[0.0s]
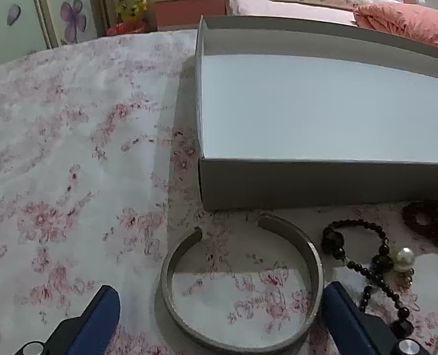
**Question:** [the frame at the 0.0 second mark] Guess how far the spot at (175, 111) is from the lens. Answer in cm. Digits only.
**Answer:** 20.4

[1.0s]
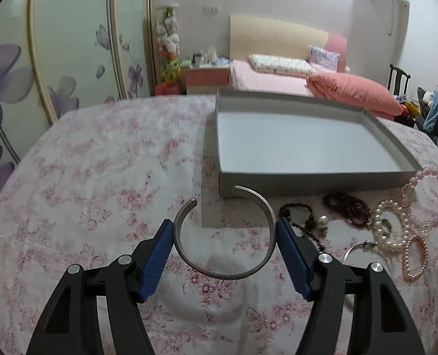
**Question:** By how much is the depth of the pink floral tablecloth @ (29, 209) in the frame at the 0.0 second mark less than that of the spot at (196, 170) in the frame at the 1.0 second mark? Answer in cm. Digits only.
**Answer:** 6.3

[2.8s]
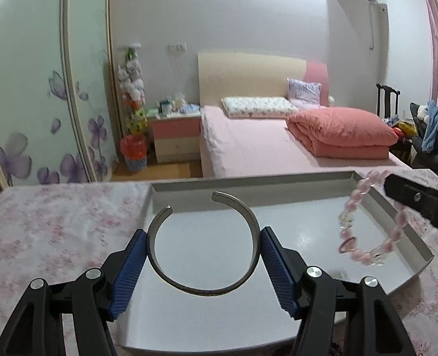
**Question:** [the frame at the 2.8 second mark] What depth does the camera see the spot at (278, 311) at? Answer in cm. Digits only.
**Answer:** 15.0

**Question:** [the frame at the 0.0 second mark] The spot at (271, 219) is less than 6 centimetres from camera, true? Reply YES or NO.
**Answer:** NO

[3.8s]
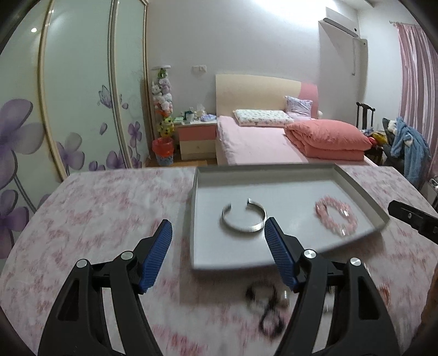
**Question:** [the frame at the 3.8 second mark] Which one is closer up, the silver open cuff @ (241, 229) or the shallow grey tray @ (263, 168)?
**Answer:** silver open cuff

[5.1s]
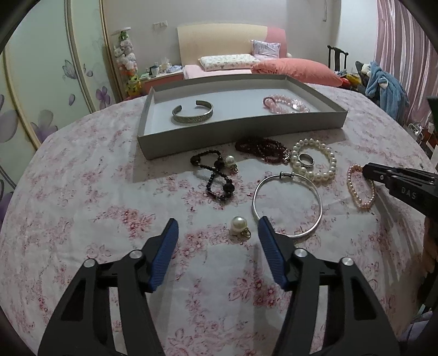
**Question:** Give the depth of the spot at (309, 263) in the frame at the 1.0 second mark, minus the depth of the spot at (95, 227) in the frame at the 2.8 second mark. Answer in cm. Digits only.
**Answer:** -16.6

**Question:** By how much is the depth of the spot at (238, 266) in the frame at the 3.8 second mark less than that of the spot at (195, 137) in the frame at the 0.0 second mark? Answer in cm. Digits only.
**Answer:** 3.8

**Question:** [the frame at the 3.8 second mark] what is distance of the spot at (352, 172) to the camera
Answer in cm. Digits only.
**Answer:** 36.7

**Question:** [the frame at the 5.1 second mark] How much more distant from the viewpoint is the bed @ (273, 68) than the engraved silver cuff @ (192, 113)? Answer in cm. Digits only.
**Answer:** 75.7

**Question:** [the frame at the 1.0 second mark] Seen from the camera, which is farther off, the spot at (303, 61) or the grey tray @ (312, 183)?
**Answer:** spot at (303, 61)

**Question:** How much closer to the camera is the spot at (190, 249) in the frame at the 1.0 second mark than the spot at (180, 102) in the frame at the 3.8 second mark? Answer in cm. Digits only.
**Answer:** 184.5

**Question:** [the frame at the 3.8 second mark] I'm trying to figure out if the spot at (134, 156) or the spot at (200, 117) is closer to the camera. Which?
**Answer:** spot at (134, 156)

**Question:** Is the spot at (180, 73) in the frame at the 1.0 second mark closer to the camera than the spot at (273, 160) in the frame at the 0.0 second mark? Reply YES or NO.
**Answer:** NO

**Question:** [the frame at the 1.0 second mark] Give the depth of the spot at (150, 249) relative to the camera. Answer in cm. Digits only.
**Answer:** 8.4

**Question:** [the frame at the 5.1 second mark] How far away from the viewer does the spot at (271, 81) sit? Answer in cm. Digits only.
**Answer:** 34.9

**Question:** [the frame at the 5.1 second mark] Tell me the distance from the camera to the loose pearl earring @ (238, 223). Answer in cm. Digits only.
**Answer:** 12.9

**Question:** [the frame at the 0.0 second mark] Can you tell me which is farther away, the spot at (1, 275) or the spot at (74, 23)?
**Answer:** spot at (74, 23)

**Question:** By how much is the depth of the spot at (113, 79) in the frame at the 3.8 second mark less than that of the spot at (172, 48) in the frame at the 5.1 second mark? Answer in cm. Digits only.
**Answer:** 56.1

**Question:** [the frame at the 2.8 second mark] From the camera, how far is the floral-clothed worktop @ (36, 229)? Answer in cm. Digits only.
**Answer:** 21.4

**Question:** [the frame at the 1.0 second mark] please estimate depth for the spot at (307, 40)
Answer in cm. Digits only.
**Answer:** 157.6

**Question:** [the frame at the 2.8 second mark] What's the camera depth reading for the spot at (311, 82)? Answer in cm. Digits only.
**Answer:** 199.7

